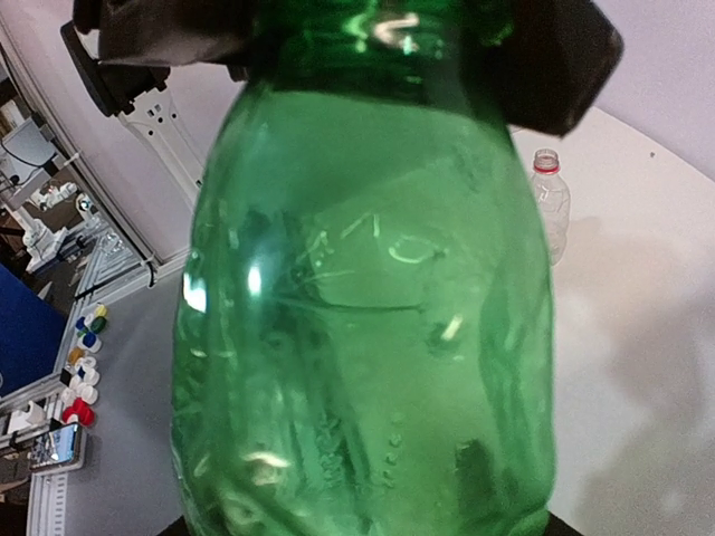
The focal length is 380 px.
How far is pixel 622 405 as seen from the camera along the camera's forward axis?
1.020ft

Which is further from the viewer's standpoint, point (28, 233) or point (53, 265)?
point (53, 265)

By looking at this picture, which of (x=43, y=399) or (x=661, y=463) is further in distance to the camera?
(x=43, y=399)

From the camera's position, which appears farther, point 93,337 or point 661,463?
point 93,337

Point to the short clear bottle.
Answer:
(549, 202)

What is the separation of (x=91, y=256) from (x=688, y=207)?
138.9 cm

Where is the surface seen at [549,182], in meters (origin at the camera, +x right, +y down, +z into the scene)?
(0.211, -0.094, 0.382)

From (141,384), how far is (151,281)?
0.253m

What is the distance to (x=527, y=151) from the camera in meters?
0.642

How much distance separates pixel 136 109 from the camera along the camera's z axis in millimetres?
352

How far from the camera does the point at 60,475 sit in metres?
0.427

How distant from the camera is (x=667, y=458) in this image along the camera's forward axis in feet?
0.836

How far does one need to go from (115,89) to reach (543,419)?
1.854 feet

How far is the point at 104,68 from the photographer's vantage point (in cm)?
30.6

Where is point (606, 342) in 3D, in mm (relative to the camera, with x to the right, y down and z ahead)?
(279, 85, 364)

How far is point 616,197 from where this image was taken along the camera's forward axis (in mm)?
502

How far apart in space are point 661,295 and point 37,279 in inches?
62.50

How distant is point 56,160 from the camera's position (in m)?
0.576
